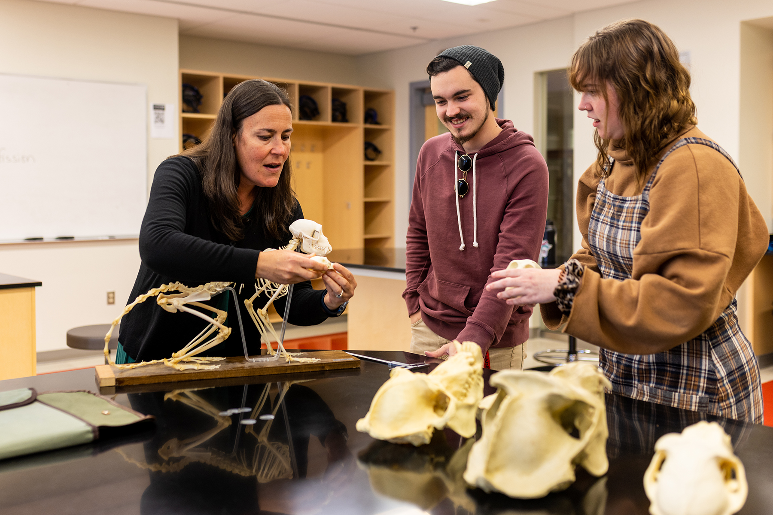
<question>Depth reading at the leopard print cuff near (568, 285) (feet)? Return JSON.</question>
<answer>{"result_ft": 6.2}</answer>
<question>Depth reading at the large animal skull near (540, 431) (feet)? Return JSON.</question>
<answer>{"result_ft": 5.2}</answer>
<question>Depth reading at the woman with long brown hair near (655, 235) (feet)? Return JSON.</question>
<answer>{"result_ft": 6.2}</answer>
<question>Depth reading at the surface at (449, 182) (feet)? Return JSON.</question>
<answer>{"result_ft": 8.9}</answer>
